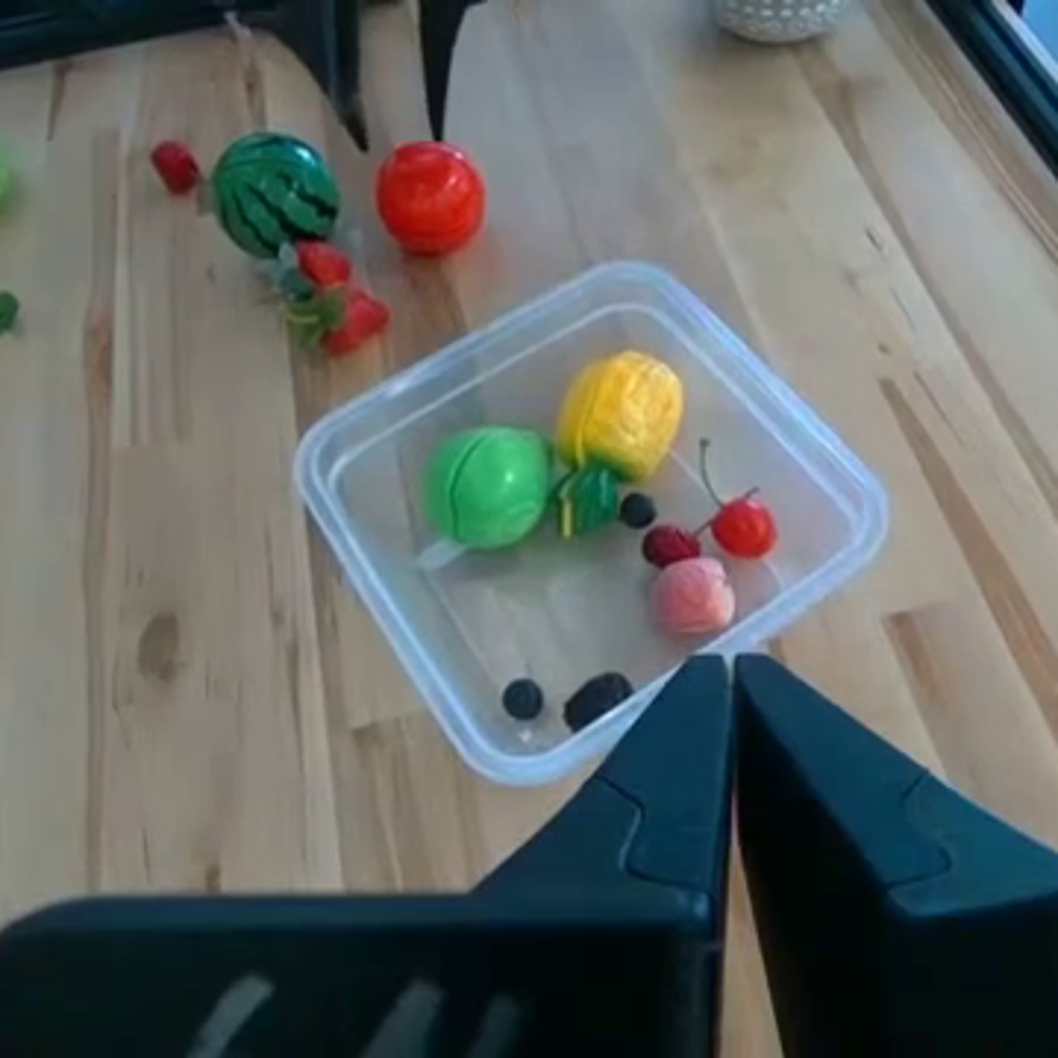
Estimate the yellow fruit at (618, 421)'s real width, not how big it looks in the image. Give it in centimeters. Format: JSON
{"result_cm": 4.9}
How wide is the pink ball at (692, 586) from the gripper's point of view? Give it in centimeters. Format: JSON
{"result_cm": 3.1}
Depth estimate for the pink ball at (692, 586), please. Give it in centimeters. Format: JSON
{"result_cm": 37.5}
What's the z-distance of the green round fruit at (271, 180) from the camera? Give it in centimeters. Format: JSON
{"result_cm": 45.2}
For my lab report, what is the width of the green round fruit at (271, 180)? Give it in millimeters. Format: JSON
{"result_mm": 55}
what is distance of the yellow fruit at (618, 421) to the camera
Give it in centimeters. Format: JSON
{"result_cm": 39.1}
